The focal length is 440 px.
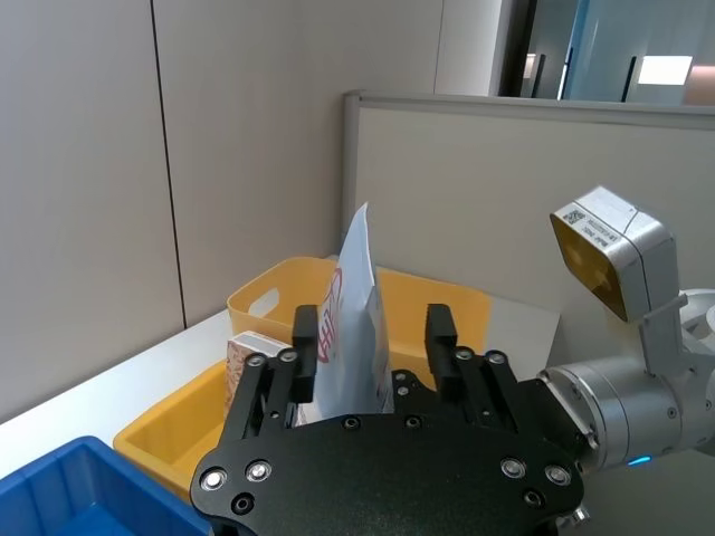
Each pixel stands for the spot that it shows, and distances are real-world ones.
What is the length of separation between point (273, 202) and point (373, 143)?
9.46 inches

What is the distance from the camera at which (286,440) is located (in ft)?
0.379

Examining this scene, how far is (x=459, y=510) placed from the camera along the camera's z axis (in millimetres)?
98

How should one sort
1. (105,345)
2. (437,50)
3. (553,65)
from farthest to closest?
1. (553,65)
2. (437,50)
3. (105,345)

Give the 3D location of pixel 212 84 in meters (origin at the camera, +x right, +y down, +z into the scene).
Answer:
(-0.193, -0.247, 0.587)

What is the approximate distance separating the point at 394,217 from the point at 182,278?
17.07 inches

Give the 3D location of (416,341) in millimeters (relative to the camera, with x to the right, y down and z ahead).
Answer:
(83, 101, 612)

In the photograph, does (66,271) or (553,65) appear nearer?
(66,271)

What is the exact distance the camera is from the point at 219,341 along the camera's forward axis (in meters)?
0.641

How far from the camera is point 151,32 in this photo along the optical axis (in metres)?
0.495

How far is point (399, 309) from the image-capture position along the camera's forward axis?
2.003ft

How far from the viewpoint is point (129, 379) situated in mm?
540

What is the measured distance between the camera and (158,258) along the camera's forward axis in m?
0.584

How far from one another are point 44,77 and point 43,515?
38.7cm

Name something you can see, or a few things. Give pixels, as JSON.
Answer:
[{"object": "snack bag", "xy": [359, 290]}]

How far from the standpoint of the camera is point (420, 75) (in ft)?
3.692

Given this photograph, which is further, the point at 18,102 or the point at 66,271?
the point at 66,271

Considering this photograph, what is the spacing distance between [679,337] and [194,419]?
1.326ft
